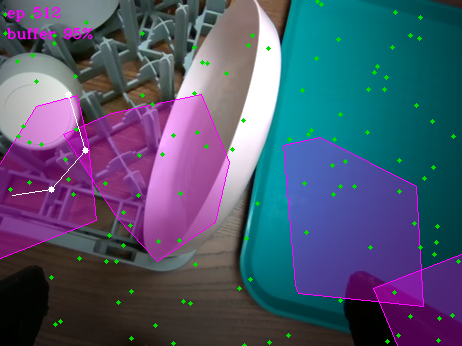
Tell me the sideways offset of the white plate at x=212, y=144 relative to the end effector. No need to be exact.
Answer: Right by 0.01 m.
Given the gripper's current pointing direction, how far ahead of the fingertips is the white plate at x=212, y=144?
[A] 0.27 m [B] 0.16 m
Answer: B
